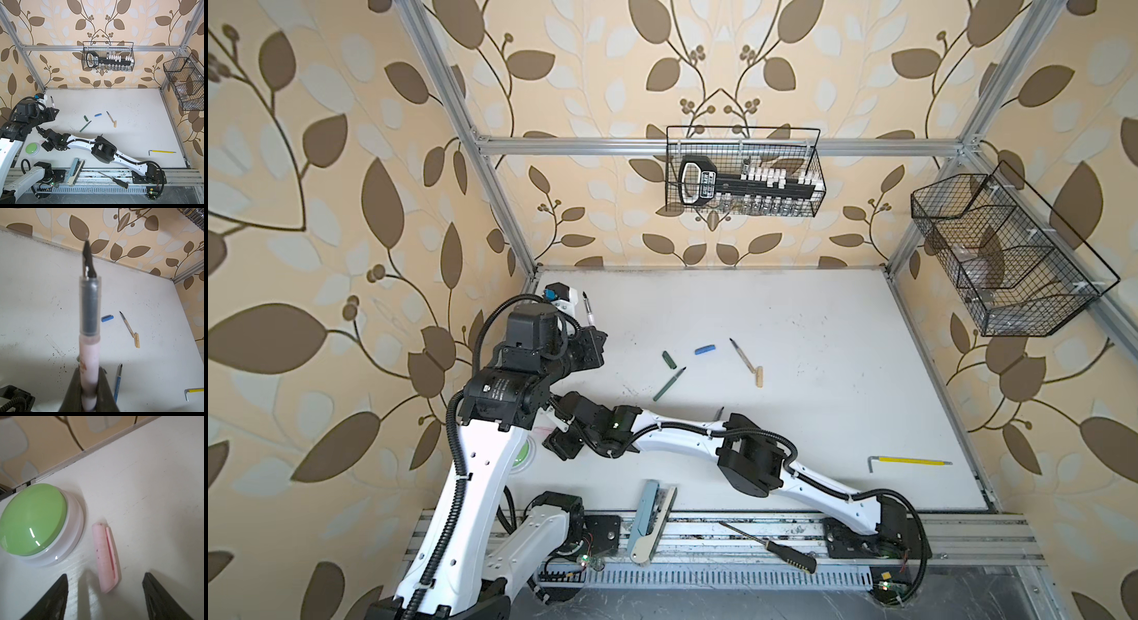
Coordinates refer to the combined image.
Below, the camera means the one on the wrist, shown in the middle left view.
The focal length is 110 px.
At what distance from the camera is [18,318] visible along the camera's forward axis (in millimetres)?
329

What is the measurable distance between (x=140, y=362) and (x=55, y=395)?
340 millimetres

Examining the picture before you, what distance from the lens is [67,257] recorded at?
0.505 m

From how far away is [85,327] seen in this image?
0.059 metres

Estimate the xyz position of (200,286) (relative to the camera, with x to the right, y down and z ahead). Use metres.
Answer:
(0.614, -0.142, 0.797)

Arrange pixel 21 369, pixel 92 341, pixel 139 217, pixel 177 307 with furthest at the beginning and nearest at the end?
pixel 177 307
pixel 139 217
pixel 21 369
pixel 92 341

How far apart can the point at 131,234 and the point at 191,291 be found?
0.575 meters

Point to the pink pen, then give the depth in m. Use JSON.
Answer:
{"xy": [89, 349], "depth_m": 0.062}

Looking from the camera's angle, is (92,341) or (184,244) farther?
(184,244)

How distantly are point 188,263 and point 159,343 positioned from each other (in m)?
0.540

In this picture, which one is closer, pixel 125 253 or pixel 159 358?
pixel 159 358

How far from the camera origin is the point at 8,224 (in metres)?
0.421

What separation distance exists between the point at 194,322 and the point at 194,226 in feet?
1.693

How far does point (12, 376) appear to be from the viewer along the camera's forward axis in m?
0.277

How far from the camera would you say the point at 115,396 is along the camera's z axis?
1.270 ft

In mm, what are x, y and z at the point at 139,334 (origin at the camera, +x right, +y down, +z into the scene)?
(164, 104, 540)

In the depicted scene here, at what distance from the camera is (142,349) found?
1.705 ft

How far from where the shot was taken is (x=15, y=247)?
40.2cm
